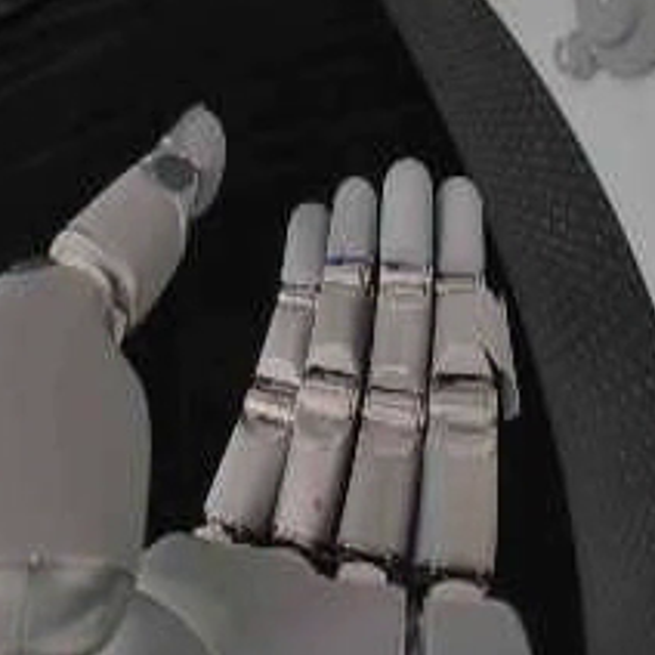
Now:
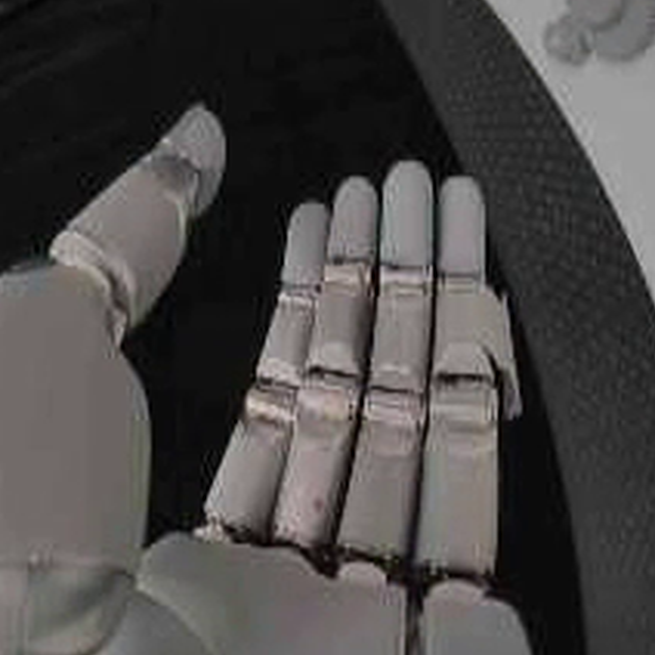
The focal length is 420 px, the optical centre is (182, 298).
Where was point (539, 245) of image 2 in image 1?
[542, 253]
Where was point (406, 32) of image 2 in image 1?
[409, 36]
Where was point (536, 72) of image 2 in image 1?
[541, 81]
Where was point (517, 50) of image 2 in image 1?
[521, 57]
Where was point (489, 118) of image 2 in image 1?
[493, 124]
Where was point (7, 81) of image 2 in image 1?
[10, 82]
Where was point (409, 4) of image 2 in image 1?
[413, 8]
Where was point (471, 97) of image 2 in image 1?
[474, 102]
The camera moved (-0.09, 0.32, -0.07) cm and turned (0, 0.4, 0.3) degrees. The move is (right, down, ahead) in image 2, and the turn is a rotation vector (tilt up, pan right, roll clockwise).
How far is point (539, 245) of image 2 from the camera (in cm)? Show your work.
In image 1: (542, 253)
Lens distortion: too large to triangulate
Depth by eye ≈ 23.3 cm
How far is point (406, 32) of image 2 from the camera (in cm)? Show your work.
In image 1: (409, 36)
Lens distortion: too large to triangulate
Depth by eye ≈ 40.5 cm
